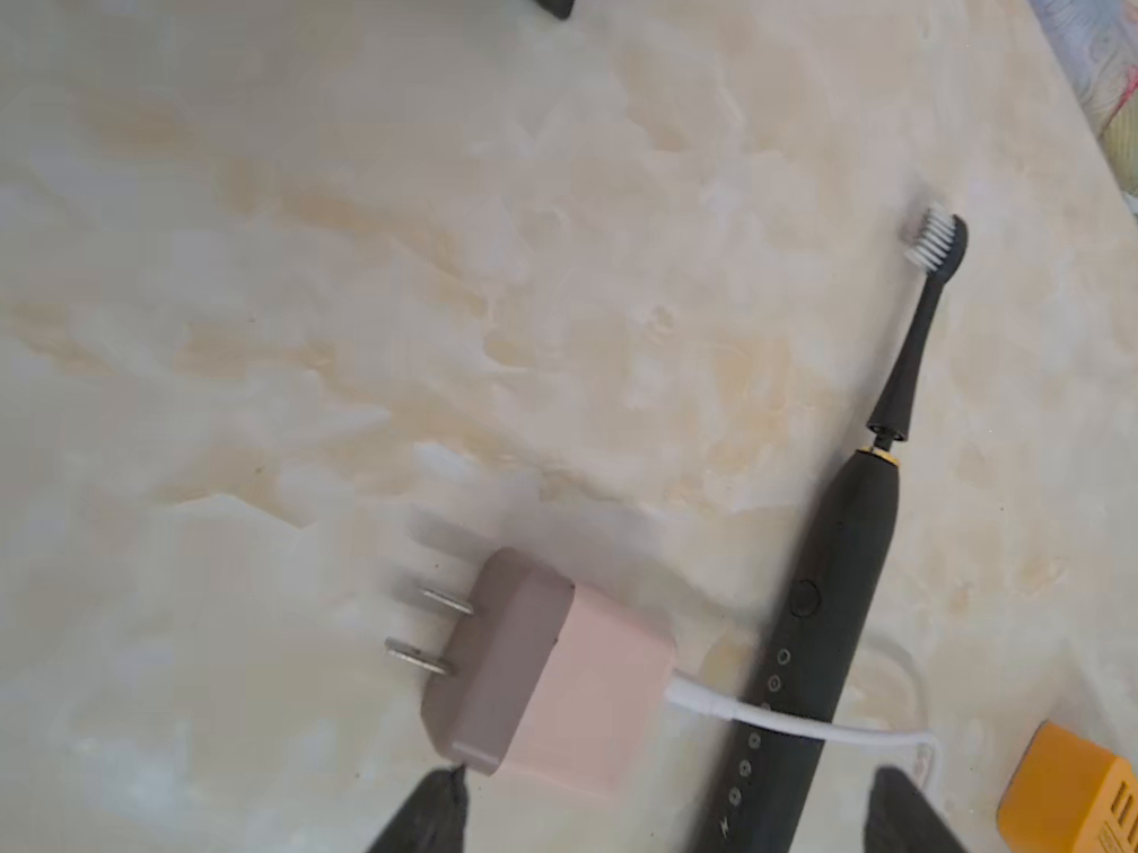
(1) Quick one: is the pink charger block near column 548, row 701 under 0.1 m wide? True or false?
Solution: True
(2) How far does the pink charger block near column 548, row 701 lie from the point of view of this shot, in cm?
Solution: Roughly 16.5 cm
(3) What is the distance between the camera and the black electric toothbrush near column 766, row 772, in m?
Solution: Roughly 0.213 m
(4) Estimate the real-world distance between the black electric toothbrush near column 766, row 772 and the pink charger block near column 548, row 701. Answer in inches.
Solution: Roughly 3.2 in
